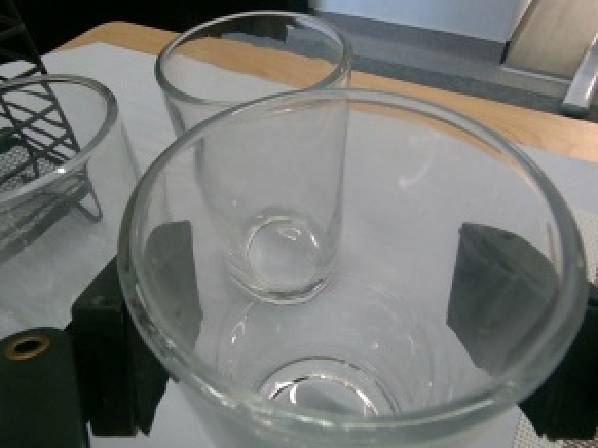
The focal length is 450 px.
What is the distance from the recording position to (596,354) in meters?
0.07

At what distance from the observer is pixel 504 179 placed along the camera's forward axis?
8.9cm

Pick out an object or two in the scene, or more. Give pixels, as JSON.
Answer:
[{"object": "clear drinking glass", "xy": [354, 290]}]

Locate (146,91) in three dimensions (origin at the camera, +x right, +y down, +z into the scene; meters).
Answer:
(-0.118, -0.103, 0.342)

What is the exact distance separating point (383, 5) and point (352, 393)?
1744 millimetres

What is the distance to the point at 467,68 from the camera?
1547 millimetres

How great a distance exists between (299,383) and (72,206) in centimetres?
9.5

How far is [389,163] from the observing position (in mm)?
112

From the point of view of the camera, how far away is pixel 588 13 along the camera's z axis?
1.76m

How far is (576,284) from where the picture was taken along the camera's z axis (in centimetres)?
6.9

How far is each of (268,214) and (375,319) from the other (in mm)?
53

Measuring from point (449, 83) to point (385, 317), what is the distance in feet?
4.97

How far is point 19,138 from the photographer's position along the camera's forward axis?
0.490 ft

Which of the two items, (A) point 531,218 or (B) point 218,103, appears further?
(B) point 218,103

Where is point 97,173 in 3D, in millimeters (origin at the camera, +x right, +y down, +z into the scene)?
(-53, -13, 116)

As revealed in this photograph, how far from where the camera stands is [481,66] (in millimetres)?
1554

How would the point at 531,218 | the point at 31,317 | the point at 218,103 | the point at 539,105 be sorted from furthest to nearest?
1. the point at 539,105
2. the point at 31,317
3. the point at 218,103
4. the point at 531,218

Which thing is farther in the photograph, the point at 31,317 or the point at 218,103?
the point at 31,317
